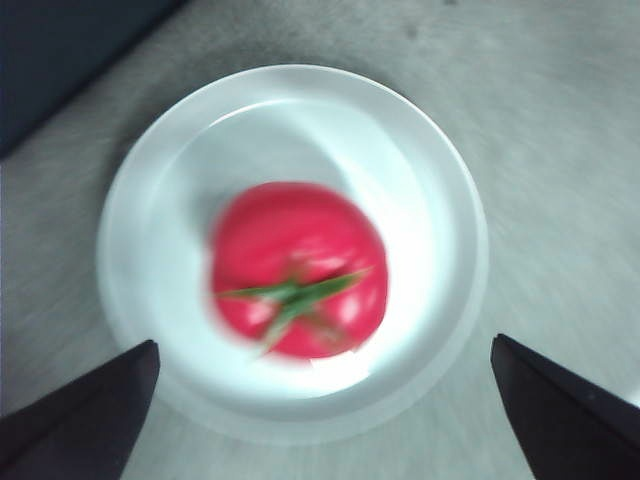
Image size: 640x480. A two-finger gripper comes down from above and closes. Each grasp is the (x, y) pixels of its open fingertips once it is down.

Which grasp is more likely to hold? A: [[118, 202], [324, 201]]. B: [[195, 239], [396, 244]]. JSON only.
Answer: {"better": "B", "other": "finger_hits_object"}

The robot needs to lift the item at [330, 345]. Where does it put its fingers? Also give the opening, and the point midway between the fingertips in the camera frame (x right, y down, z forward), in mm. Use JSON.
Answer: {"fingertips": [[195, 286], [394, 245]], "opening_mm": 90, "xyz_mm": [-14, 11, 203]}

